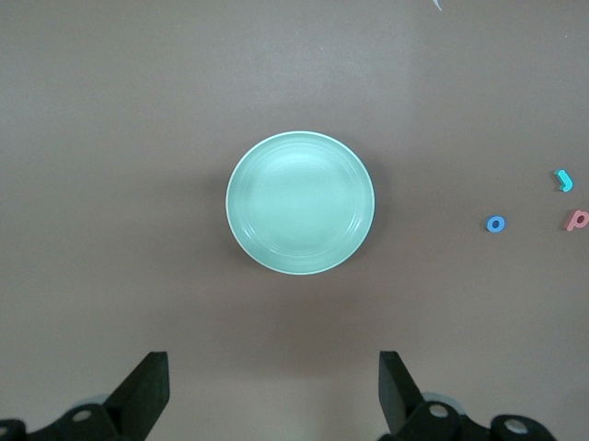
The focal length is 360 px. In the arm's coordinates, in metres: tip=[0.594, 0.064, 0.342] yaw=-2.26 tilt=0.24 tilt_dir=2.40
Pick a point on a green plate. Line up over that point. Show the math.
Green plate: at (299, 204)
Where the gripper would land: (291, 189)
Gap right in the image ≈ 0.011 m
Gap up in the image ≈ -0.022 m
Image right, in the arm's axes = (cos(yaw), sin(yaw)) = (cos(-2.26), sin(-2.26)) = (-0.636, -0.772)
Image up, in the arm's axes = (-sin(yaw), cos(yaw)) = (0.772, -0.636)
Move = gap right · image right + gap up · image up = 0.011 · (-0.636, -0.772) + (-0.022) · (0.772, -0.636) = (-0.024, 0.005) m
Goal = tip + move = (0.594, 0.064) + (-0.024, 0.005) = (0.570, 0.069) m
Distance to move = √((-0.024)² + 0.005²) = 0.025 m
Lined up before the move (within 0.02 m)? 0.025 ≥ 0.02, so no
